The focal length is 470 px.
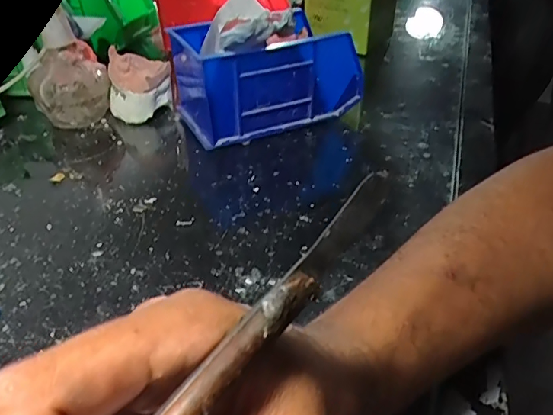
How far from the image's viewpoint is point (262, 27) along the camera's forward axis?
1.397 ft

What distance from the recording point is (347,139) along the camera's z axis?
0.46m

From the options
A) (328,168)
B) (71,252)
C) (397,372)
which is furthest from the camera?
(328,168)

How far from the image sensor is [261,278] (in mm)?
310

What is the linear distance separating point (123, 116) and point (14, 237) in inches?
7.51

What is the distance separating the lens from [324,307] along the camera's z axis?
0.959 ft

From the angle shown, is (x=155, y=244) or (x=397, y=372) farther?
(x=155, y=244)

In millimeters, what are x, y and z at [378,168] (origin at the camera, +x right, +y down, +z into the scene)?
(89, -34, 413)

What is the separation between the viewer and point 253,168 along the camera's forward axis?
1.378 feet

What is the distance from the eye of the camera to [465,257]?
0.22 metres

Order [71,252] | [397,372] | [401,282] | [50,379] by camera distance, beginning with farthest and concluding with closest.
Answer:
[71,252] > [401,282] > [397,372] > [50,379]

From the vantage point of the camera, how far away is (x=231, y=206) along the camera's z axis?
376mm

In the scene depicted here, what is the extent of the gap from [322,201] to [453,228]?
0.15m

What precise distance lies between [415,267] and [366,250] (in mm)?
110

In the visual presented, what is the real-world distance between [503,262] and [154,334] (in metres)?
0.17

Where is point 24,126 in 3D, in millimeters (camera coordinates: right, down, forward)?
(-262, -84, 493)

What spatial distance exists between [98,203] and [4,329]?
0.413 ft

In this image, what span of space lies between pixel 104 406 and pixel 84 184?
330 millimetres

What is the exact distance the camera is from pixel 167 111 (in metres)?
0.52

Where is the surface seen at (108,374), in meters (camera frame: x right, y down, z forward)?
(-0.038, 0.038, 0.107)

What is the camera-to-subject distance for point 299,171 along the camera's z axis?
1.361 feet

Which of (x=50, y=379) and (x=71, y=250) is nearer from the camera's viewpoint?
(x=50, y=379)

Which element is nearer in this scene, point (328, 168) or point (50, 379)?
point (50, 379)
